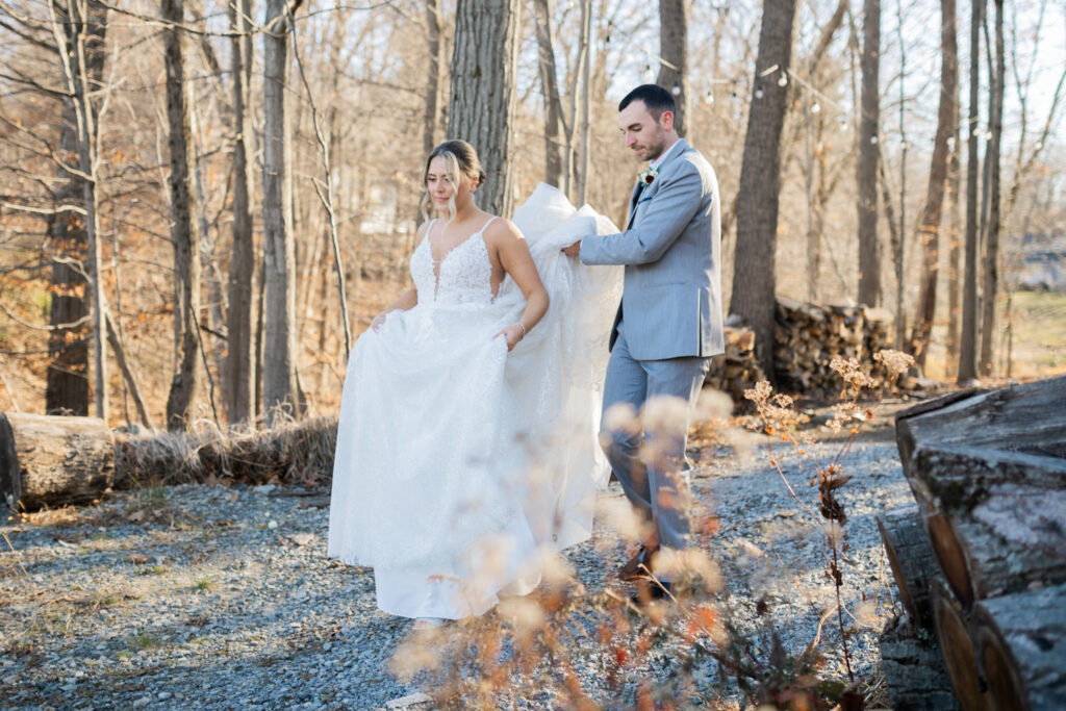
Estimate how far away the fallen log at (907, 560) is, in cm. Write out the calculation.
Opposite edges: (893, 510), (931, 628)
Actual size: about 33.6 cm
Size in pixels = sqrt((931 - 893)^2 + (628 - 510)^2) = 124 px
Focal length: about 810 px
Distance = focal length * actual size / size in pixels = 810 * 33.6 / 124 = 219.5 cm
